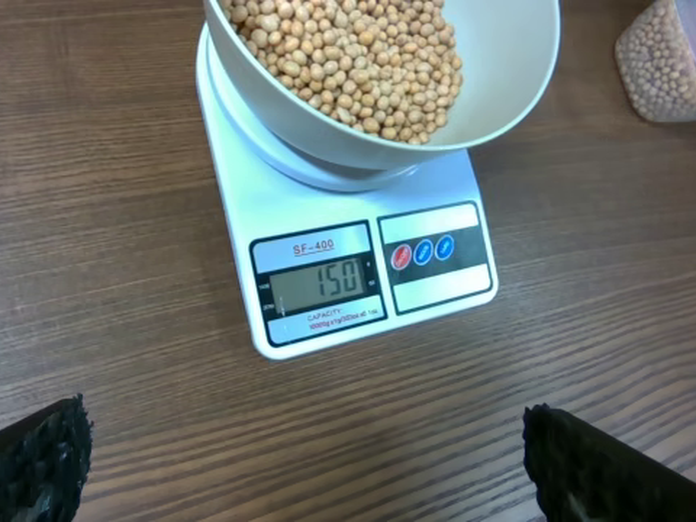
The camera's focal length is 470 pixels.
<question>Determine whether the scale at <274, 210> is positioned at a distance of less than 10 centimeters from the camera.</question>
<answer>nope</answer>
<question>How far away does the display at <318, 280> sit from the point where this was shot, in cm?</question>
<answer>25 centimeters</answer>
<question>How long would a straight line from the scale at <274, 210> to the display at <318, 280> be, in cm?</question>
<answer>4 centimeters</answer>
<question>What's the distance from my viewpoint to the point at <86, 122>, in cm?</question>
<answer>24 centimeters</answer>
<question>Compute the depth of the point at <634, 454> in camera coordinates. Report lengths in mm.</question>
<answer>76 millimeters</answer>
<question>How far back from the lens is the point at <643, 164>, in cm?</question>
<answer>38 centimeters</answer>
